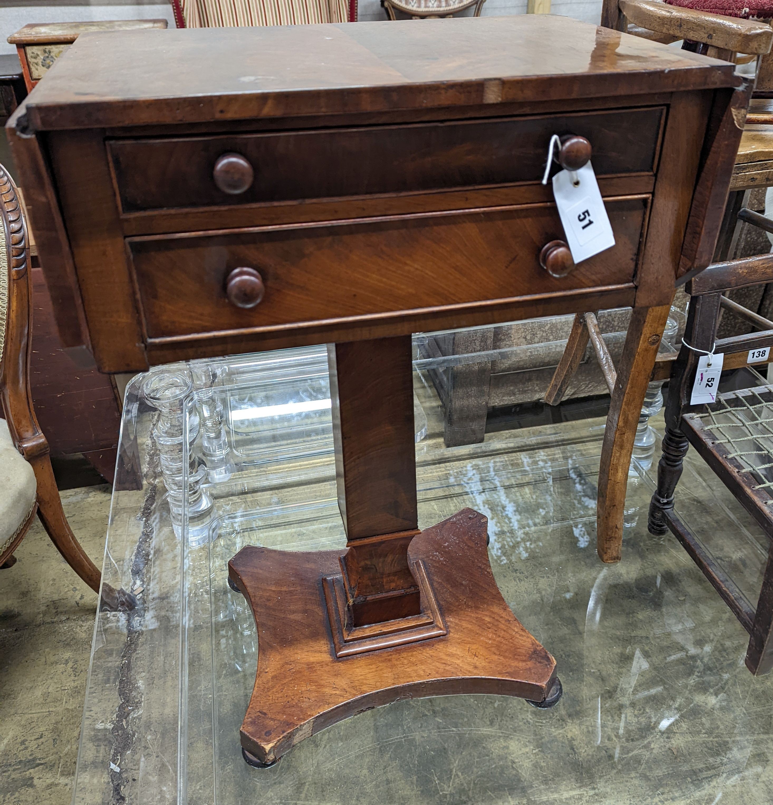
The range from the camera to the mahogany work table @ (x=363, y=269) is 86.8 centimetres.
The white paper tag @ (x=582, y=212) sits 88.2 centimetres from the camera.
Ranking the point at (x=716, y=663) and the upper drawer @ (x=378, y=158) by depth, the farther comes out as the point at (x=716, y=663).
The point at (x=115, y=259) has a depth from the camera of 81.6 centimetres.
